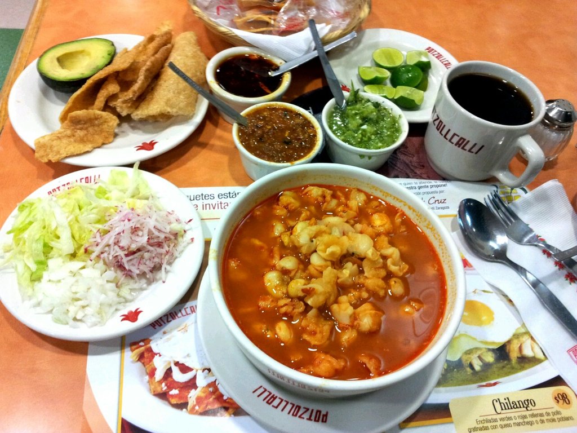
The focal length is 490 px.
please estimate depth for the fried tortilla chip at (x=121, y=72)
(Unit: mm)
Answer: 492 millimeters
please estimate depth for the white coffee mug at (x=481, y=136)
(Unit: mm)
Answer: 414 millimeters
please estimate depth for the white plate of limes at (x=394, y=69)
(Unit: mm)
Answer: 536 millimeters
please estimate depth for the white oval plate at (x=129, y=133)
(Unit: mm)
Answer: 489 millimeters
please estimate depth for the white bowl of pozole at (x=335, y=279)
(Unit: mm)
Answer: 333 millimeters
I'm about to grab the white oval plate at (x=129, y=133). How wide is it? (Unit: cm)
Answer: 17.8 centimeters
